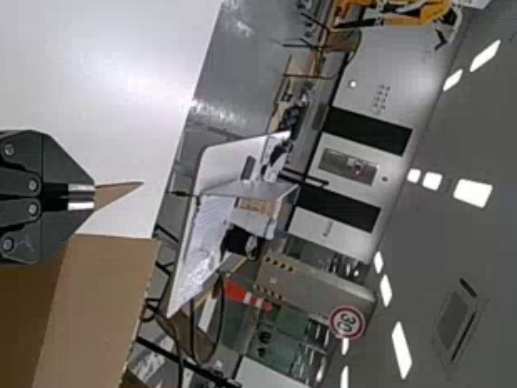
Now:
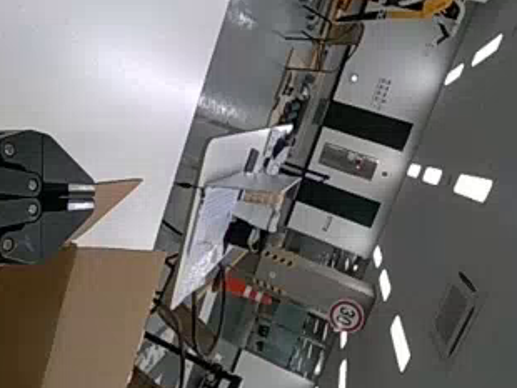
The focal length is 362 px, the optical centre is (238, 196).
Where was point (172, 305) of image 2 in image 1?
[168, 313]
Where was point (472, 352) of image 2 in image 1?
[474, 358]
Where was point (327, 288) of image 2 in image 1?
[328, 295]
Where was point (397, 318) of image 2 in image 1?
[398, 325]
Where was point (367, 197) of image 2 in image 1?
[367, 202]
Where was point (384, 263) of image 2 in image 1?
[385, 269]
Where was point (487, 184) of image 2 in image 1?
[487, 189]
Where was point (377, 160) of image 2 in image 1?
[377, 165]
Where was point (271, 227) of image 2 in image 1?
[268, 234]
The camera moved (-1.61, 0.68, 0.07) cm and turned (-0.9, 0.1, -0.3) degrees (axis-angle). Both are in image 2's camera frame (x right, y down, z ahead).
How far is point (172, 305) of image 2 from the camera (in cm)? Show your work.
In image 1: (168, 313)
Lens distortion: small
Corrected for the turn = (168, 313) rotated by (0.9, -0.1, 0.3) degrees = (167, 306)
Parallax in x = 167 - 172 = -5 px, too small to triangulate
Estimated depth ≈ 119.3 cm
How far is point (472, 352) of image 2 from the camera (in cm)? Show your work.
In image 1: (474, 358)
Lens distortion: small
Corrected for the turn = (474, 358) rotated by (0.9, -0.1, 0.3) degrees = (471, 352)
Parallax in x = 471 - 472 = -1 px, too small to triangulate
Estimated depth ≈ 322.3 cm
